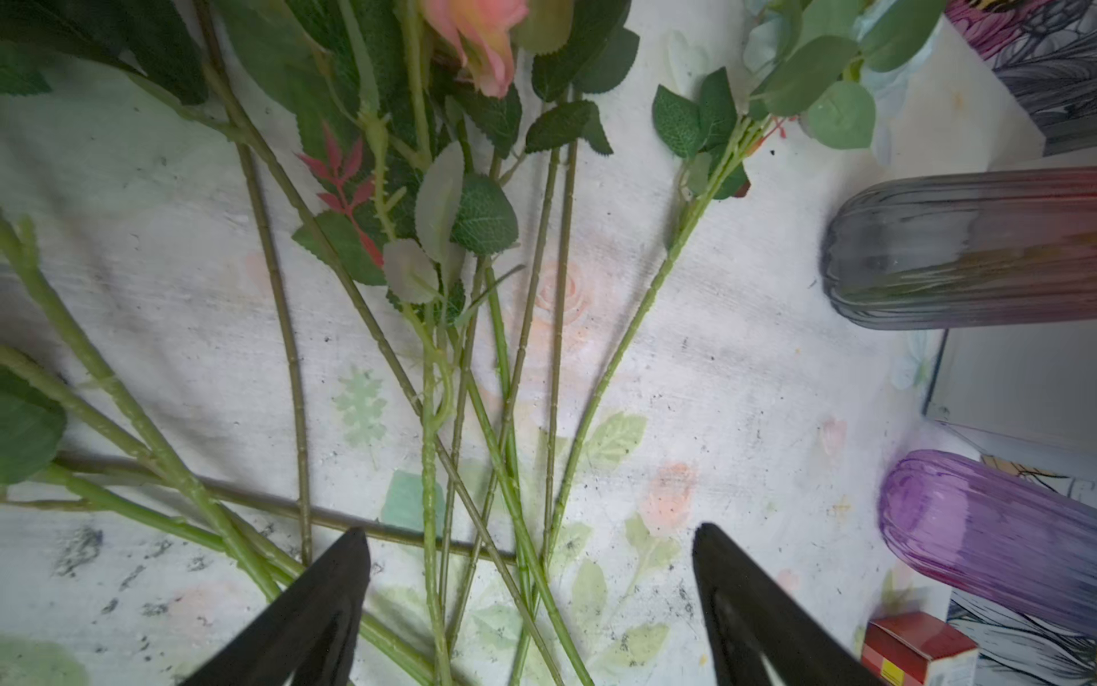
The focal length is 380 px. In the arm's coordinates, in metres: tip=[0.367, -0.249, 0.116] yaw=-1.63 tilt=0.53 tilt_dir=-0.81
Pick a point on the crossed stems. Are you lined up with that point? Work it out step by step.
Crossed stems: at (427, 445)
Spot straight below the gripper: (460, 424)
Offset right in the picture ≈ -0.018 m
Offset up in the picture ≈ -0.001 m
Picture right, in the arm's axes = (cos(yaw), sin(yaw)) = (cos(-1.63), sin(-1.63)) = (-0.059, -0.998)
Picture up, in the arm's axes = (-sin(yaw), cos(yaw)) = (0.998, -0.059)
Move = offset right · picture right + offset up · picture up = -0.018 · (-0.059, -0.998) + (-0.001) · (0.998, -0.059) = (0.000, 0.018) m
Target = tip + move = (0.367, -0.249) + (0.000, 0.018) = (0.367, -0.231) m
Length of the move = √(0.000² + 0.018²) = 0.018 m
Lined up (within 0.02 m)? 0.018 < 0.02, so yes
